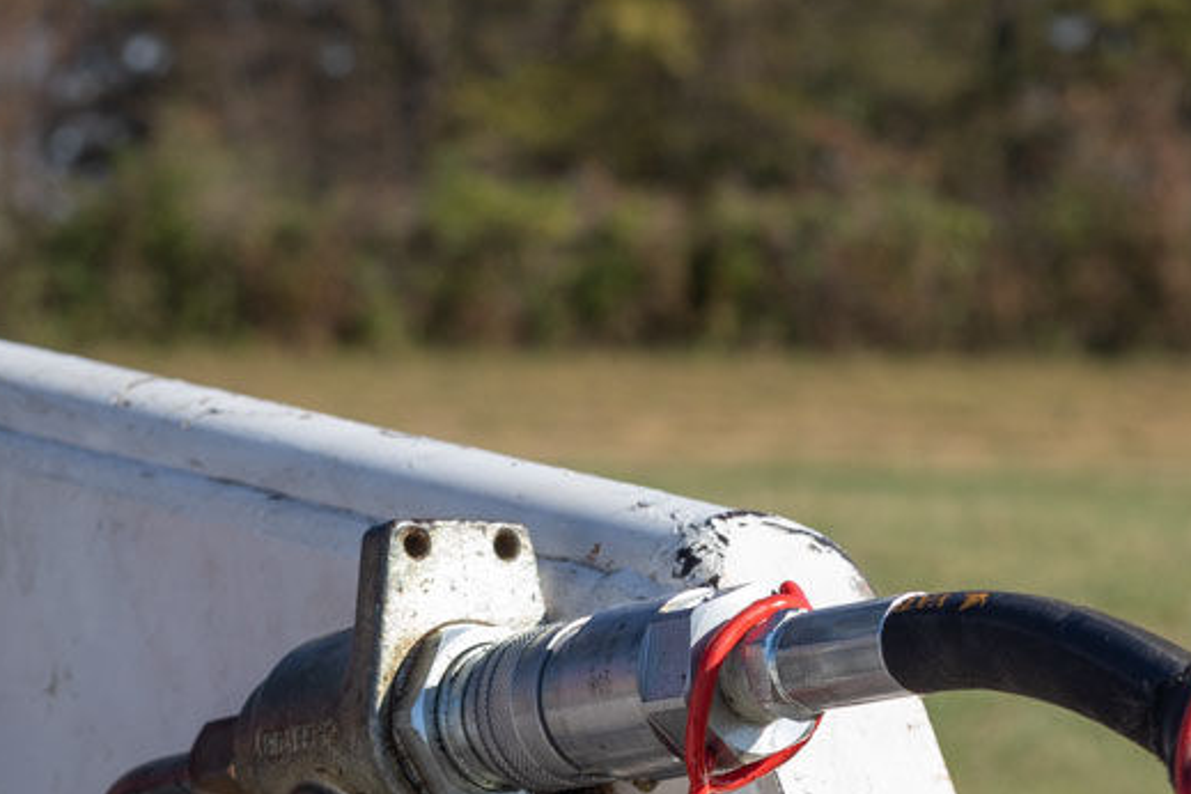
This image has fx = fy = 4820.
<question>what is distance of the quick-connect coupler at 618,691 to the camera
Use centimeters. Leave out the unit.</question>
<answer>100.0</answer>
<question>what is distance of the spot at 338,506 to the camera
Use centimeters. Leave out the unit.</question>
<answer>114.7</answer>
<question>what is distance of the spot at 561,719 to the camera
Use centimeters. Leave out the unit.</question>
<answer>101.2</answer>
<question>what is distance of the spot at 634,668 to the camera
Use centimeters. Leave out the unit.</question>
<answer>99.8</answer>
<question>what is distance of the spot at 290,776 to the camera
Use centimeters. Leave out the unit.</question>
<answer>107.5</answer>
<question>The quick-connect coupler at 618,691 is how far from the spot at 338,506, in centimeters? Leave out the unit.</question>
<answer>17.0</answer>
